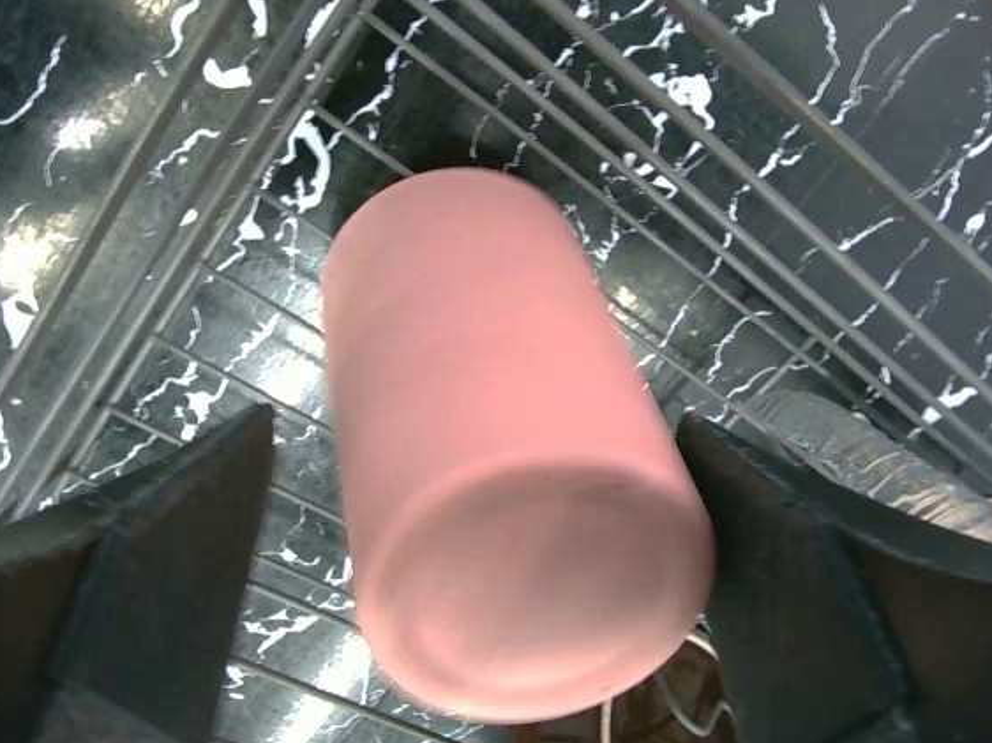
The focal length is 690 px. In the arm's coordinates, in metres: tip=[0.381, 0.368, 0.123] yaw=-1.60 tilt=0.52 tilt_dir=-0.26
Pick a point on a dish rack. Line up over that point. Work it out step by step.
Dish rack: at (435, 6)
Going straight down, the gripper lands at: (468, 422)
Offset right in the image ≈ 0.002 m
Offset up in the image ≈ 0.089 m
Image right, in the arm's axes = (cos(yaw), sin(yaw)) = (cos(-1.60), sin(-1.60)) = (-0.029, -1.000)
Image up, in the arm's axes = (-sin(yaw), cos(yaw)) = (1.000, -0.029)
Move = offset right × image right + offset up × image up = 0.002 × (-0.029, -1.000) + 0.089 × (1.000, -0.029) = (0.089, -0.005) m
Target = tip + move = (0.381, 0.368) + (0.089, -0.005) = (0.470, 0.363) m
Length of the move = √(0.089² + (-0.005)²) = 0.089 m
Lined up to begin with (within 0.02 m)? 0.089 ≥ 0.02, so no
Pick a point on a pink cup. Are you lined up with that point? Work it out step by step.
Pink cup: at (498, 466)
Going straight down, the gripper lands at: (468, 422)
Offset right in the image ≈ 0.000 m
Offset up in the image ≈ 0.014 m, after correcting for the viewing angle (in raw pixels, the point is below the landing spot)
Image right, in the arm's axes = (cos(yaw), sin(yaw)) = (cos(-1.60), sin(-1.60)) = (-0.029, -1.000)
Image up, in the arm's axes = (-sin(yaw), cos(yaw)) = (1.000, -0.029)
Move = offset right × image right + offset up × image up = 0.000 × (-0.029, -1.000) + 0.014 × (1.000, -0.029) = (0.014, 0.000) m
Target = tip + move = (0.381, 0.368) + (0.014, 0.000) = (0.395, 0.368) m
Length of the move = √(0.014² + 0.000²) = 0.014 m
Lined up (within 0.02 m)? 0.014 < 0.02, so yes
